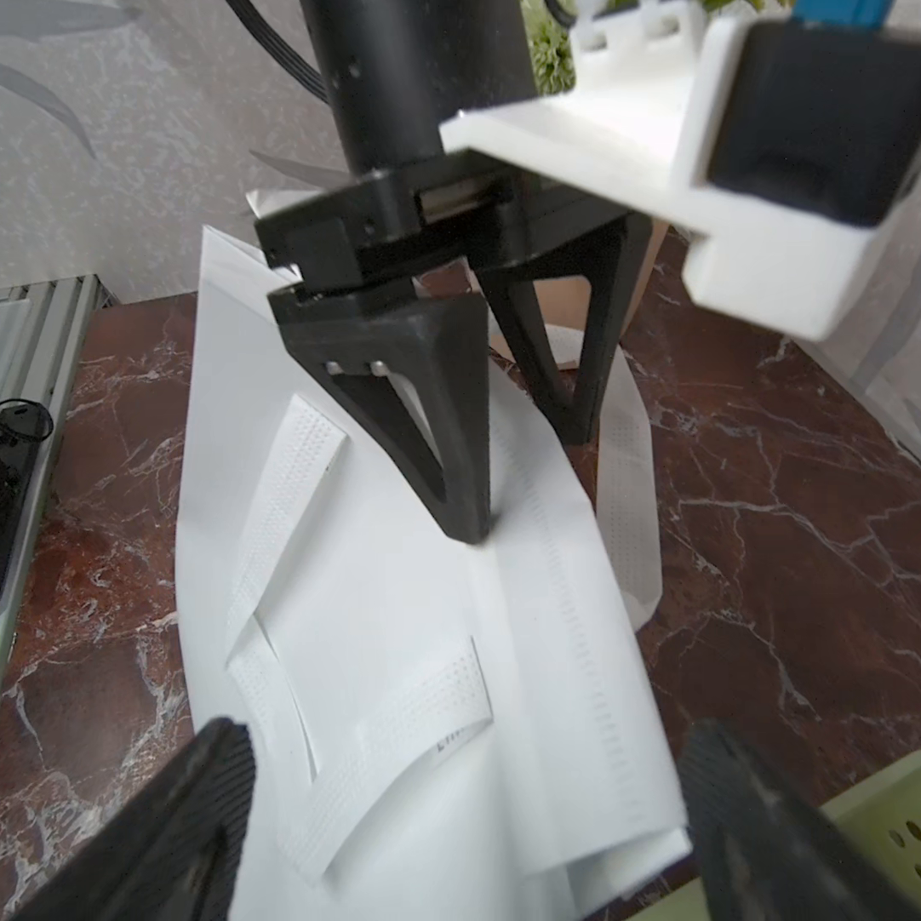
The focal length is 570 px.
- gripper pushed 10 cm where it points... still short of the thin white strip at (x=436, y=713)?
- no
- Is the gripper pointing at the thin white strip at (x=436, y=713) tightly enough, meaning within 3 cm?
- no
